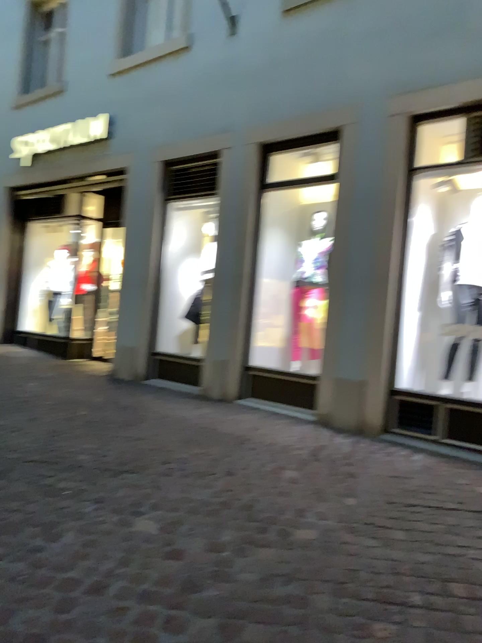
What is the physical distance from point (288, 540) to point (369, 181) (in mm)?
3077

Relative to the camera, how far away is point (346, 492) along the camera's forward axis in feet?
10.2

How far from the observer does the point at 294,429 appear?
4.36m

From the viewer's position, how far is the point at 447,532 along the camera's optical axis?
2650 mm

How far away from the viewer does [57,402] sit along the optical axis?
4887 mm

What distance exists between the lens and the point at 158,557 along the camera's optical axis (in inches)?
91.3

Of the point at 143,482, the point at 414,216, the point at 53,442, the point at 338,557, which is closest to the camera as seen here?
the point at 338,557

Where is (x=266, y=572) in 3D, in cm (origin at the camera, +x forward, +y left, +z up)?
(225, -11, -109)

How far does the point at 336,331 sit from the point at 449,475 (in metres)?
1.56

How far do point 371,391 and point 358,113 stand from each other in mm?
2392

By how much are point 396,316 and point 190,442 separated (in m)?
2.08

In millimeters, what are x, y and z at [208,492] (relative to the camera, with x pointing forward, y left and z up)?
(2990, 178, -997)

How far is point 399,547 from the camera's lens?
2.50m

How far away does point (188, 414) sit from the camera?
4.72 meters

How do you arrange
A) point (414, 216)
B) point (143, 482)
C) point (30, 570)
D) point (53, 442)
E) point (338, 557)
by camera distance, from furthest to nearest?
point (414, 216), point (53, 442), point (143, 482), point (338, 557), point (30, 570)

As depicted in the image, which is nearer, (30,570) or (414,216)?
(30,570)

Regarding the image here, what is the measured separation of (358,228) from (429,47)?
151cm

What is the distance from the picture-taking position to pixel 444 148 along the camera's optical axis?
4.24m

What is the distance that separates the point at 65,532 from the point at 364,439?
8.05 ft

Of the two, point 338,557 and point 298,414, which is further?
point 298,414

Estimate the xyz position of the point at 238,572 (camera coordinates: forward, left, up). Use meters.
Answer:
(2.24, 0.01, -1.09)

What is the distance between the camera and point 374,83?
14.9 ft
